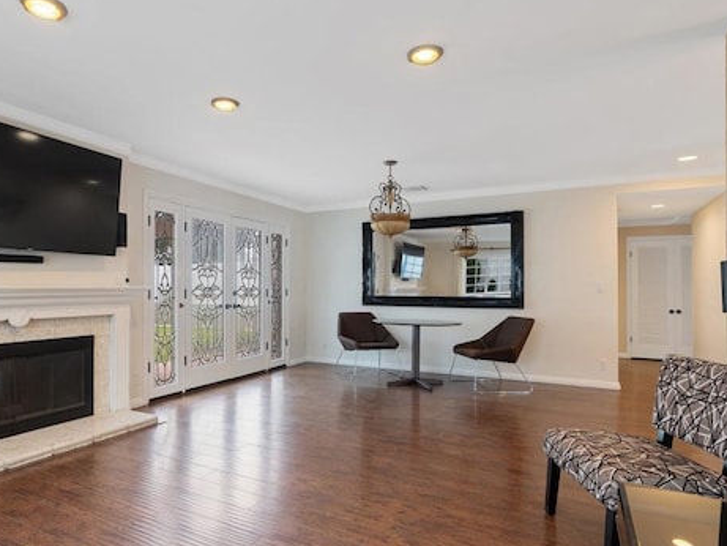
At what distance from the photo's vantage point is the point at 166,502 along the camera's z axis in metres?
2.42

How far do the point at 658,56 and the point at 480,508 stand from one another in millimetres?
2734

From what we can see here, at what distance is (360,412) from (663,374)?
257cm

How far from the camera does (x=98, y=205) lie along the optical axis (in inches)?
147

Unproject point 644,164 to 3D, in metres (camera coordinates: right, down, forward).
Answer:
(2.95, -1.14, 5.27)

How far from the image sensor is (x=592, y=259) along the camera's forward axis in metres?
5.89

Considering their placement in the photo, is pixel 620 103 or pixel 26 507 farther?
pixel 620 103

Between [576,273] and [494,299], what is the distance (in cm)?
101

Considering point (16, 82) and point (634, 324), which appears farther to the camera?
point (634, 324)

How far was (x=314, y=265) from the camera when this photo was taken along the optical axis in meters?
7.50

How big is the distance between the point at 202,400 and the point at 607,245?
16.5 feet

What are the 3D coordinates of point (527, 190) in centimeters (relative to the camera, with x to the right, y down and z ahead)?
(207, -105, 621)

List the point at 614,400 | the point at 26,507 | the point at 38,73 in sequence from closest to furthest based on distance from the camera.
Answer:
1. the point at 26,507
2. the point at 38,73
3. the point at 614,400

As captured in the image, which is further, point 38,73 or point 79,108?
point 79,108

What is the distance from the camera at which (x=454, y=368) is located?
6508mm

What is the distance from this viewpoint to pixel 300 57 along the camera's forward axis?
2.68 meters

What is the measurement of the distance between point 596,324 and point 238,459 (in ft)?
15.2

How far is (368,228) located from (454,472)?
4540 millimetres

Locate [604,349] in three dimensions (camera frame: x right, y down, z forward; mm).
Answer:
(2854, 928, 5811)

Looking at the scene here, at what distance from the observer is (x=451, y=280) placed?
6593 millimetres

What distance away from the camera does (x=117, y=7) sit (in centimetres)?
212

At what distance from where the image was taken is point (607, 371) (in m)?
5.80

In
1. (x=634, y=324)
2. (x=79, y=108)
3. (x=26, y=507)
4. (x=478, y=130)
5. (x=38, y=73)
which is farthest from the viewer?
(x=634, y=324)
